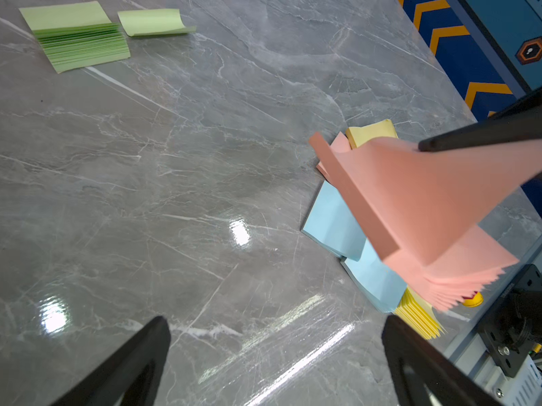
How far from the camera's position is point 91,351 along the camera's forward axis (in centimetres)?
19.0

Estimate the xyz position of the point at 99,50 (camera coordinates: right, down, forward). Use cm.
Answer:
(-19.2, -16.0, 25.8)

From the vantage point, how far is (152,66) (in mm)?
286

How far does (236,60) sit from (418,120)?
353 mm

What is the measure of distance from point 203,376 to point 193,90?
0.296 metres

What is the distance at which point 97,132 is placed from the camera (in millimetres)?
242

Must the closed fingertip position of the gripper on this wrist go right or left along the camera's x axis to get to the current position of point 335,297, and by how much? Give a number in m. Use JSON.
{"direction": "right", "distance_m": 0.074}

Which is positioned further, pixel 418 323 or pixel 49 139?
pixel 418 323

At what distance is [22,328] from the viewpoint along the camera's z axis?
182mm

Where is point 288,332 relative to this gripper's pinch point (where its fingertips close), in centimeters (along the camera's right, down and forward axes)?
(1.6, 7.8, 14.4)

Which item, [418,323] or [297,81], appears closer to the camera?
[418,323]

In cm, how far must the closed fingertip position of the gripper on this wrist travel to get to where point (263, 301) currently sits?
15.3

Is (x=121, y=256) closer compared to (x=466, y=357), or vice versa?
(x=121, y=256)

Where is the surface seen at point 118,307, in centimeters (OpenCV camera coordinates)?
(-13.2, 8.5, 20.3)

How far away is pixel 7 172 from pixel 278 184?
0.841 ft

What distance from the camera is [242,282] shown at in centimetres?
24.1

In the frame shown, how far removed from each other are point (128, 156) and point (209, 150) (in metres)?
0.083

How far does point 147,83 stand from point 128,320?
0.796 ft

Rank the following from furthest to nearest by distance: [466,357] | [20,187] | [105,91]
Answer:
[466,357] → [105,91] → [20,187]

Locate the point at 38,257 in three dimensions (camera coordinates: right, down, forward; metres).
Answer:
(-0.195, 0.043, 0.197)

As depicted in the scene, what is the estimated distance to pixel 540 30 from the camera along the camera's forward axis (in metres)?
0.435

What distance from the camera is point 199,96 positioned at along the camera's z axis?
0.293 metres

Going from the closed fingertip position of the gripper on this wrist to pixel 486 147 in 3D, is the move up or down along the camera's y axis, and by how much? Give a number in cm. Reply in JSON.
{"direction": "up", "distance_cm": 6.8}

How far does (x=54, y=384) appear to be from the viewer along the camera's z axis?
0.178m

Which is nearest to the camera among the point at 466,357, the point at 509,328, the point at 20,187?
the point at 20,187

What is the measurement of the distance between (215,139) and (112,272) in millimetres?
167

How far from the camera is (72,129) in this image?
23.6 centimetres
